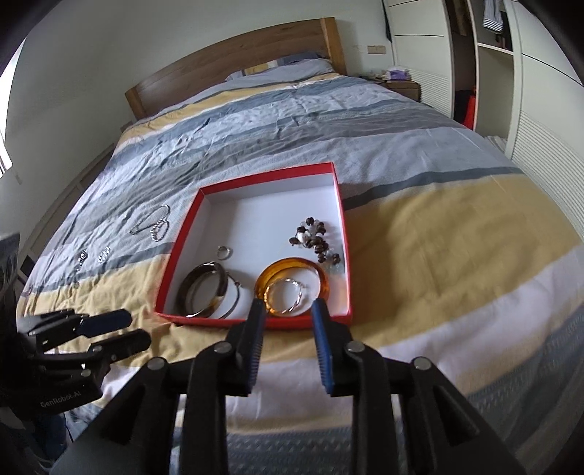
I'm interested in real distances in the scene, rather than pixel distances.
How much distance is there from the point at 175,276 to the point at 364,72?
6.714 ft

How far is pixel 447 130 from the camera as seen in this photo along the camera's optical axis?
363mm

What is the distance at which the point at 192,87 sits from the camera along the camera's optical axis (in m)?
1.364

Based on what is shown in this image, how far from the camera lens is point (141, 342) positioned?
13.4 centimetres

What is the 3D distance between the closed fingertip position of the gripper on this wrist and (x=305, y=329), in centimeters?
7.4

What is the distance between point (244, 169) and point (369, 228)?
0.897ft

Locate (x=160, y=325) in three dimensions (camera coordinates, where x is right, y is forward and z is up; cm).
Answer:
(-15.3, 22.4, -9.5)

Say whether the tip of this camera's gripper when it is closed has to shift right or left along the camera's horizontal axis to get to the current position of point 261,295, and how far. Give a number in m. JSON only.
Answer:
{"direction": "left", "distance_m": 0.029}

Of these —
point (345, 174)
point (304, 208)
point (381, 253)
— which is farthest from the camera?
point (345, 174)

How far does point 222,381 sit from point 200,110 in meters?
1.484

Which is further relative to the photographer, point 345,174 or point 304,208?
point 345,174

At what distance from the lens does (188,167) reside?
1.696ft

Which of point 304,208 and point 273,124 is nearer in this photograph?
point 304,208

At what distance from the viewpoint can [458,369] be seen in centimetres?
12.1

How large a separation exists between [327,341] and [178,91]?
2.063 meters

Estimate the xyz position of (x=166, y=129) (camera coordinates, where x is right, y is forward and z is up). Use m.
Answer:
(-0.747, 1.091, 0.713)

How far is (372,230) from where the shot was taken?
9.43 inches

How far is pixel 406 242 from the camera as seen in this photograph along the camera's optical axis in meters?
0.216

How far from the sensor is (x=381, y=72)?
54.22 inches

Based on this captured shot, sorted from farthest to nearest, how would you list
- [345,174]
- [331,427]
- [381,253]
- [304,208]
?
[345,174]
[304,208]
[381,253]
[331,427]

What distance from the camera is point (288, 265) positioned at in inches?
9.47

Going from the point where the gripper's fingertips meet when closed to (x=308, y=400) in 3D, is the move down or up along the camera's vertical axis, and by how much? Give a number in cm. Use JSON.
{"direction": "down", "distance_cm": 8.2}

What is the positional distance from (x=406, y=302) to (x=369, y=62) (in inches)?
81.17

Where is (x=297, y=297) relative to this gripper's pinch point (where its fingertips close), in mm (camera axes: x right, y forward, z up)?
(7, 91, -15)

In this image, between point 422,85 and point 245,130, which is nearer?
point 245,130

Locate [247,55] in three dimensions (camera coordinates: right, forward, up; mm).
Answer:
(-318, 1238, 1464)

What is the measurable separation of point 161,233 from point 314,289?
0.287 m
